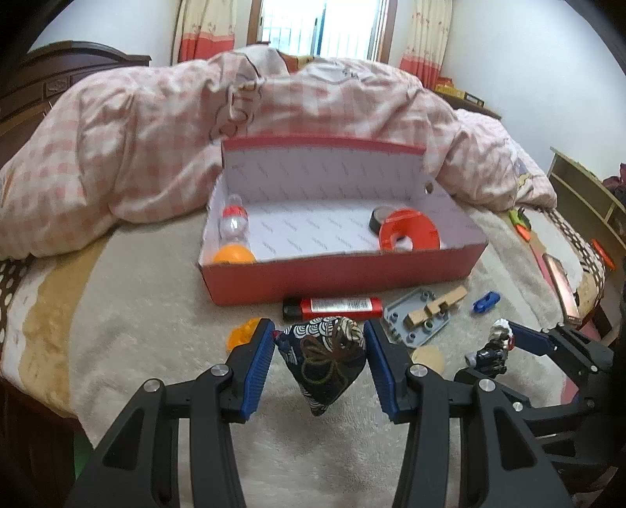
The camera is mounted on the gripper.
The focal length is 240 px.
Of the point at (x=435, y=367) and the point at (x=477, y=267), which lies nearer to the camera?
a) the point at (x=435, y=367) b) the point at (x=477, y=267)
a)
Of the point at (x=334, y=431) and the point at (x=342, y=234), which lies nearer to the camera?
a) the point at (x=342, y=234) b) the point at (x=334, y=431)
b)
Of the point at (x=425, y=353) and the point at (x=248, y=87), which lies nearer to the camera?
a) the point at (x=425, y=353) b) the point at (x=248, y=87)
a)
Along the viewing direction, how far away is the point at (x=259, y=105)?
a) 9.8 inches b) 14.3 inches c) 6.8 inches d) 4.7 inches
a)
